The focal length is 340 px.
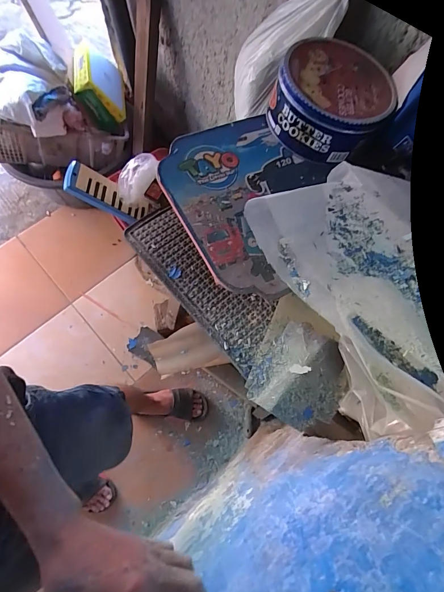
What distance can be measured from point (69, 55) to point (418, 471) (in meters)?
1.817

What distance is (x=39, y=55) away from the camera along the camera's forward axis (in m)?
1.037

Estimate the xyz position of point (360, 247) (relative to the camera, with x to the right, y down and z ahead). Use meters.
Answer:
(0.148, -0.051, 0.366)

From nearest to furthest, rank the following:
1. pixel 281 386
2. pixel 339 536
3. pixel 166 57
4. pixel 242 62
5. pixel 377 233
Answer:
pixel 339 536
pixel 377 233
pixel 281 386
pixel 242 62
pixel 166 57

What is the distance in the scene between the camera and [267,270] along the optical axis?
1.596 feet

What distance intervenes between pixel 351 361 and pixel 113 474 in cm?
95.6

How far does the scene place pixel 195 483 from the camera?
1113 millimetres

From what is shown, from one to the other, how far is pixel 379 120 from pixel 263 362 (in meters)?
0.413

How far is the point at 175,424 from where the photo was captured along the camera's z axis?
116.2 cm

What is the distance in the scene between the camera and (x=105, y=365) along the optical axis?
1.250m

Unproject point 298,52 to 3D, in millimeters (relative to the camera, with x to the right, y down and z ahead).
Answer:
(128, -405, 569)

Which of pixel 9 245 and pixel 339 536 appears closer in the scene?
pixel 339 536

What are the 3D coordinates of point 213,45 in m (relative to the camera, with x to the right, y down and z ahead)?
(-0.024, -0.718, 0.982)

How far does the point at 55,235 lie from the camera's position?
55.73 inches

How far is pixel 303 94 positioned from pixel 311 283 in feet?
1.190

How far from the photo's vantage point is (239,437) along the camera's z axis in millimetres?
1176

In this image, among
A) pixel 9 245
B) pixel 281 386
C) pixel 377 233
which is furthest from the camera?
pixel 9 245

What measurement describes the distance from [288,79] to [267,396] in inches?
19.91

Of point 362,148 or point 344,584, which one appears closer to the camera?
point 344,584

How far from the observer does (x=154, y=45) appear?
46.82 inches

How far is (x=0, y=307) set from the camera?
1.338 m

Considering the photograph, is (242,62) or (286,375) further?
(242,62)

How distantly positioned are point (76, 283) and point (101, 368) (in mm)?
358
